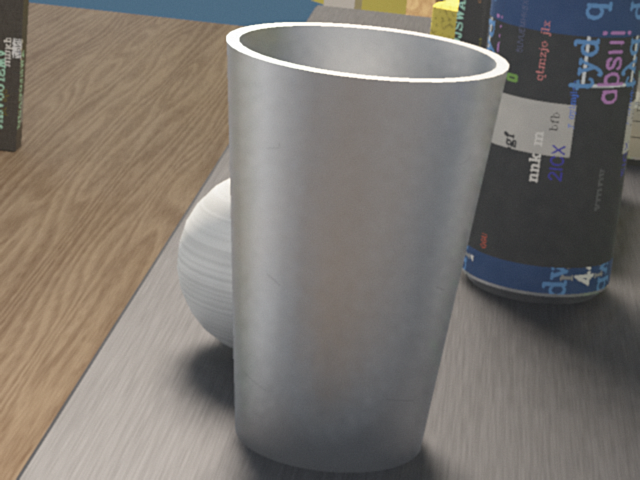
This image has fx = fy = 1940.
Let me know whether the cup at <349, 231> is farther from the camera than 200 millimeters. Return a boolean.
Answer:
true
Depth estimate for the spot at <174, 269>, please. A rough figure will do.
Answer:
667 millimeters
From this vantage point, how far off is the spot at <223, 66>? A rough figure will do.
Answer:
4837 millimeters
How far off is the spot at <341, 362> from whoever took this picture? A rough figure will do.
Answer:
498 millimeters
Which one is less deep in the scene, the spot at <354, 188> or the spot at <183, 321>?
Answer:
the spot at <354, 188>
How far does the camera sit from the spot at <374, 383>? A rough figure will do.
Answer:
502 millimeters
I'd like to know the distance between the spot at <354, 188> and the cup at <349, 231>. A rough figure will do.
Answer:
12 millimeters
